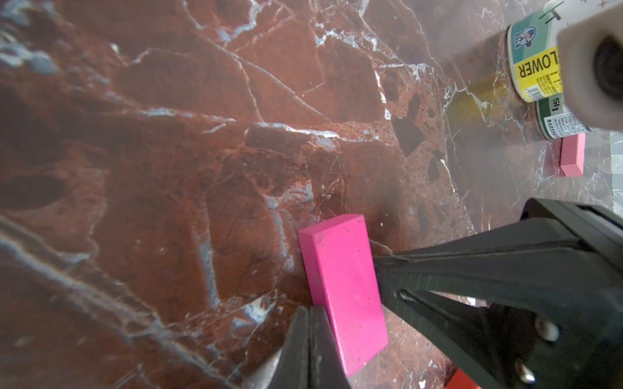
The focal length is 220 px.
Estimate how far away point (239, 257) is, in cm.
8.7
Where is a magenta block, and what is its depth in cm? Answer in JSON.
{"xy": [334, 242], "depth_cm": 9.1}
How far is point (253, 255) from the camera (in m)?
0.090
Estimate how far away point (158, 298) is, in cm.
7.4
